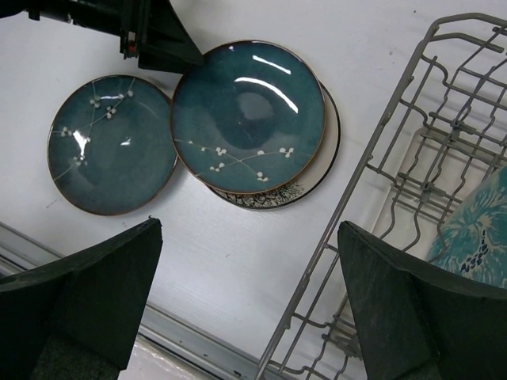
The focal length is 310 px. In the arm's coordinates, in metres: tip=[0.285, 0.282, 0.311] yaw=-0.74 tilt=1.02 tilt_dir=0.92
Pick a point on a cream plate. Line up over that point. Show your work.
Cream plate: at (316, 176)
Spot straight below the gripper: (287, 231)
Error right in the picture: about 0.041 m
Error up in the picture: about 0.072 m
Picture right, in the arm's axes = (cos(yaw), sin(yaw)) = (cos(-0.74), sin(-0.74)) = (0.738, -0.674)
Picture up, in the arm's axes = (-sin(yaw), cos(yaw)) = (0.674, 0.738)
Move = error right * picture right + error up * picture up = 0.041 * (0.738, -0.674) + 0.072 * (0.674, 0.738) = (0.079, 0.026) m
Target = tip + move = (0.285, 0.282) + (0.079, 0.026) = (0.364, 0.308) m
Length of the move = sqrt(0.079^2 + 0.026^2) = 0.083 m
Already lined up (within 0.02 m)? 0.083 >= 0.02, so no
